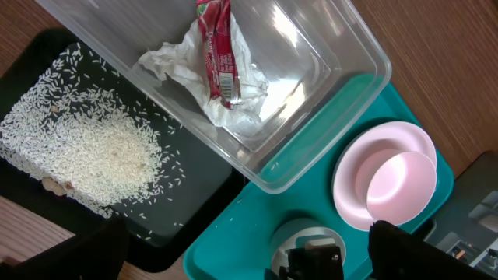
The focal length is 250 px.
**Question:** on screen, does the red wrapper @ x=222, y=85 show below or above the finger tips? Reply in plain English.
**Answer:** The red wrapper @ x=222, y=85 appears above the finger tips in the frame.

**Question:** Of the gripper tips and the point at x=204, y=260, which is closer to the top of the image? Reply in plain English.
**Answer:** The gripper tips are closer to the top edge than the point at x=204, y=260.

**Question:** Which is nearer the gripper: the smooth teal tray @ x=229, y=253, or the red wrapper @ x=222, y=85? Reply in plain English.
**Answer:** Of the two candidates, the smooth teal tray and the red wrapper, the one nearest the TCP is the red wrapper.

